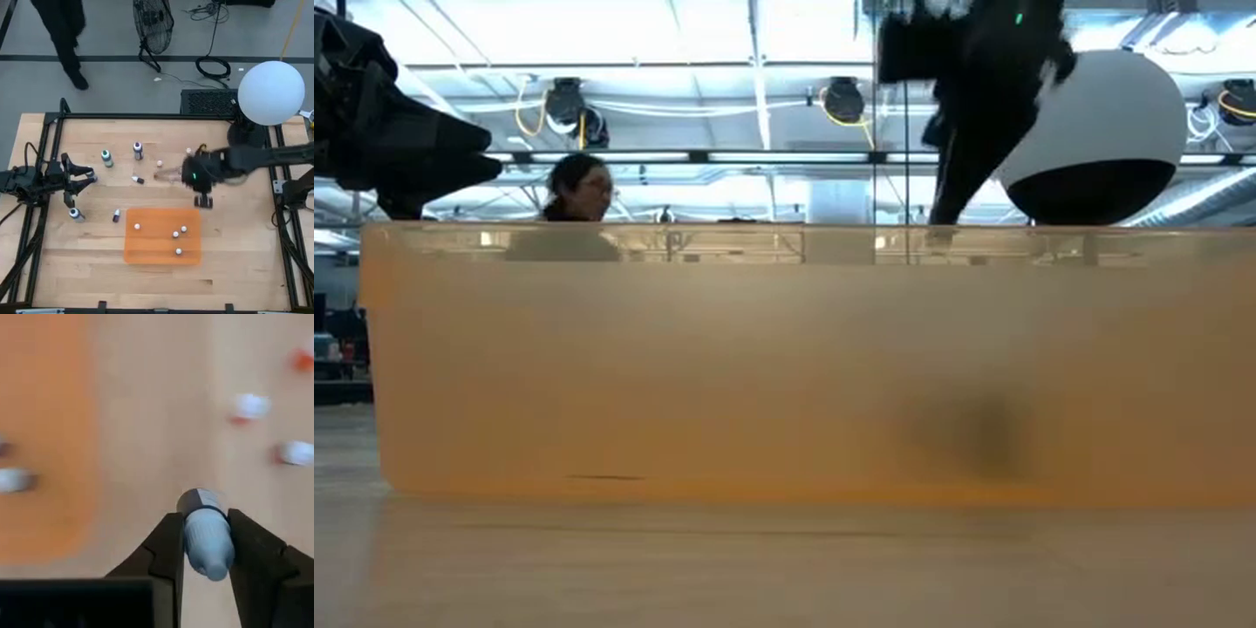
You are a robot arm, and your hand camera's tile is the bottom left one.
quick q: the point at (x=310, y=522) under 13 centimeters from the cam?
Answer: No.
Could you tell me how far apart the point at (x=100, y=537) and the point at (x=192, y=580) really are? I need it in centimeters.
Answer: I get 8.4 centimeters.
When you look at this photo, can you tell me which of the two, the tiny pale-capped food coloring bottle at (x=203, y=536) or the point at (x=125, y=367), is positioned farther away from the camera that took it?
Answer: That would be the point at (x=125, y=367).
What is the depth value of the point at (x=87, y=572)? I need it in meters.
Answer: Close to 0.234 meters.
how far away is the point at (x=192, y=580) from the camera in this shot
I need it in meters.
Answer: 0.233 meters or so.
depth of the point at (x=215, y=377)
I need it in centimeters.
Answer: About 23.6 centimeters from the camera.
